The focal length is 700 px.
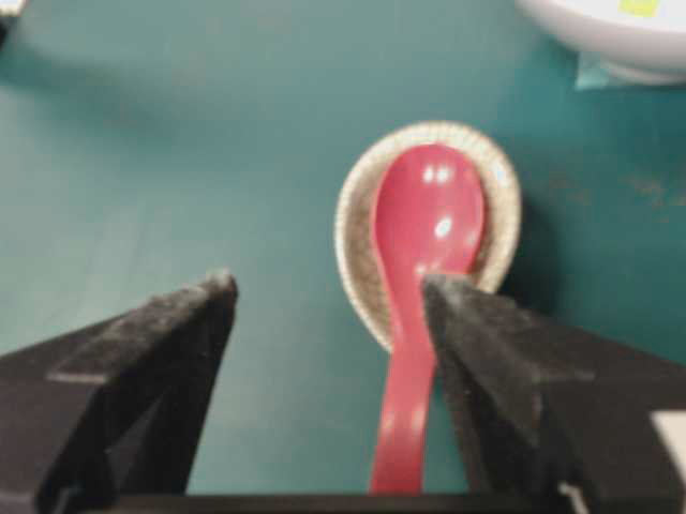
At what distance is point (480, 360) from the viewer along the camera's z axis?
0.417 ft

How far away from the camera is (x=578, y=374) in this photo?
9.6cm

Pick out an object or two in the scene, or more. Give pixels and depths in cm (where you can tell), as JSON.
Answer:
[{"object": "block", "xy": [640, 8]}, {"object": "spoon", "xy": [417, 268]}, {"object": "bowl", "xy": [611, 39], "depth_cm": 22.2}]

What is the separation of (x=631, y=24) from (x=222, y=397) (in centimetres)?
19.1

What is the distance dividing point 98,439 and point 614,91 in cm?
26.5

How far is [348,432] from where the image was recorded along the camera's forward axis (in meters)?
0.251

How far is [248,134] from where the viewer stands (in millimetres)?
326

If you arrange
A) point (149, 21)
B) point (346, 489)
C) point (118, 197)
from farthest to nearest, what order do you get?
point (149, 21), point (118, 197), point (346, 489)

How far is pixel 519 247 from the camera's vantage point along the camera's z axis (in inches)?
10.55

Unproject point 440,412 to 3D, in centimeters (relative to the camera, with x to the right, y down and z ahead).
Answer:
(3.6, 5.1, 24.7)

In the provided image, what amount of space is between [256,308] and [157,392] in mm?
164

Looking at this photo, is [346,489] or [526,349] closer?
[526,349]

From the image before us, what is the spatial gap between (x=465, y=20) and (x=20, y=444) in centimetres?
29.9

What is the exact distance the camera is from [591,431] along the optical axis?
0.086 meters

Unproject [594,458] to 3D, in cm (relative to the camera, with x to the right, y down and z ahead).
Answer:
(3.1, 2.3, 8.5)

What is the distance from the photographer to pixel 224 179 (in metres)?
0.318

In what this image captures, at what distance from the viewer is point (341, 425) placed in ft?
0.828

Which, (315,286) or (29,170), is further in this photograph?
(29,170)
